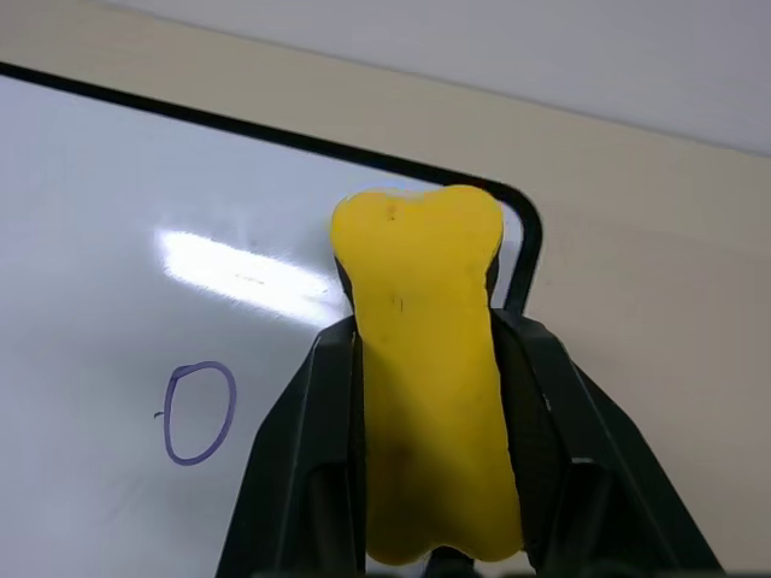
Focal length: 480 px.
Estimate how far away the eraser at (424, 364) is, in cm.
9.1
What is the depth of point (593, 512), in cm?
6.4
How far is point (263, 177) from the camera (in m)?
0.138
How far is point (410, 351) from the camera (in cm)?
8.6
